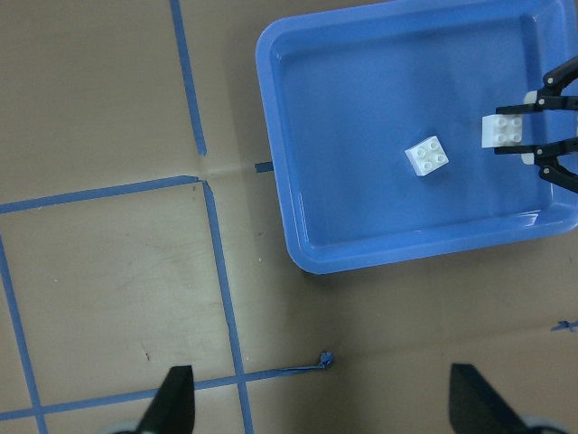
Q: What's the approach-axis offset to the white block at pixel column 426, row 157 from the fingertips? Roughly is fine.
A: about 302 mm
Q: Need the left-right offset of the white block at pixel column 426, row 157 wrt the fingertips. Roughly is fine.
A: right by 130 mm
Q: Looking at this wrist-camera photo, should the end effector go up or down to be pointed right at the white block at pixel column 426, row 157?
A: up
